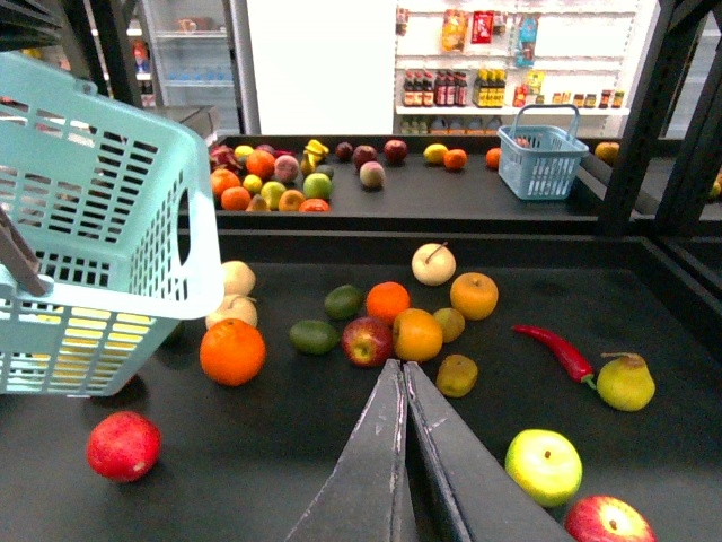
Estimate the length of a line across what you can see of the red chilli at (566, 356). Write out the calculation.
Real size ≈ 13.9 cm
Opposite edges: (528, 325), (592, 378)
Apparent size = √((592 - 528)² + (378 - 325)²) = 83 px
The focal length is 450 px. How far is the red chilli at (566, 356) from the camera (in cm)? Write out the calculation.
Depth = focal length · real size / apparent size = 450 · 13.9 / 83 = 75.4 cm
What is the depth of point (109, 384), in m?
0.424
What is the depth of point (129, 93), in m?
0.887
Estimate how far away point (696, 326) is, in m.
0.779
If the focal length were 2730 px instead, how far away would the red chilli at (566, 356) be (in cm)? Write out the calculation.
Depth = focal length · real size / apparent size = 2730 · 13.9 / 83 = 457.2 cm
